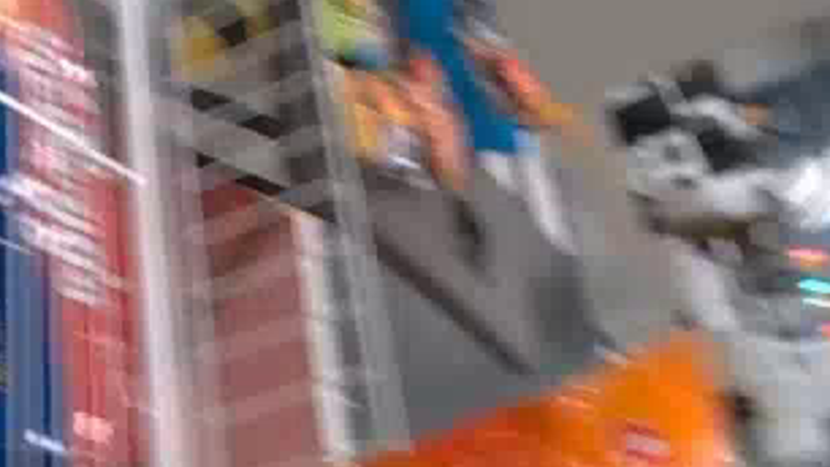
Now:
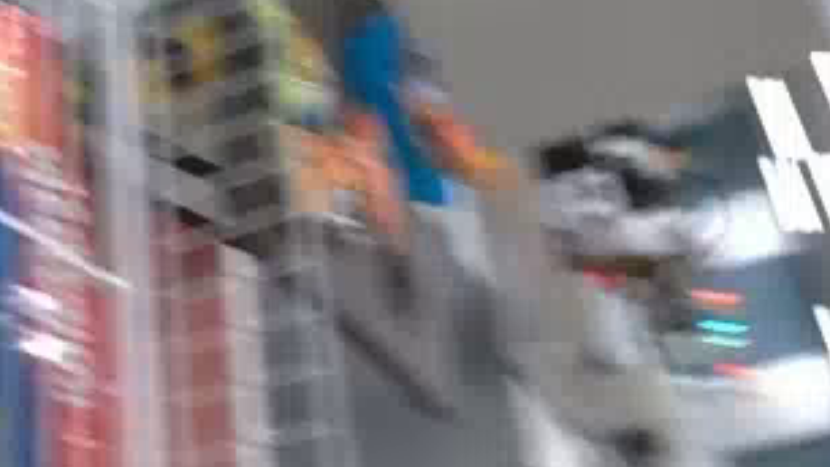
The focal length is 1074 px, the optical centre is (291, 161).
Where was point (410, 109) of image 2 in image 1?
[473, 54]
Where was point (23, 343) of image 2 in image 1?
[27, 236]
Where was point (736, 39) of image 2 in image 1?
out of view
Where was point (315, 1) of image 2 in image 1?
out of view
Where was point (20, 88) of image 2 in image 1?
out of view
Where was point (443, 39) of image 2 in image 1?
out of view
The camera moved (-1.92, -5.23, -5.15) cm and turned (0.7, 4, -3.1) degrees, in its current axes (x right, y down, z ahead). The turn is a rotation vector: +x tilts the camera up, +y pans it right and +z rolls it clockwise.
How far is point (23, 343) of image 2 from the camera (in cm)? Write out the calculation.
Same point in image 1: (27, 236)
Lens distortion: small
Without the rotation = (27, 236) rotated by (-0.7, -4, 3.1) degrees = (-58, 234)
Shift in y = 234 - 343 = -109 px
Pixels from centre = 234 - 161 = 73 px
Depth = (focal length × move down - pixels from centre × move ahead) / shift = (1074 × (-5.23) - 73 × (-5.15)) / (-109) = (-5617.02 - (-375.95)) / (-109) = -5241.07 / (-109) = 48.1 cm
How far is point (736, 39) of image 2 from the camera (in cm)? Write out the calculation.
Same point in image 1: out of view, so can't triangulate
Depth by eye ≈ 226.5 cm
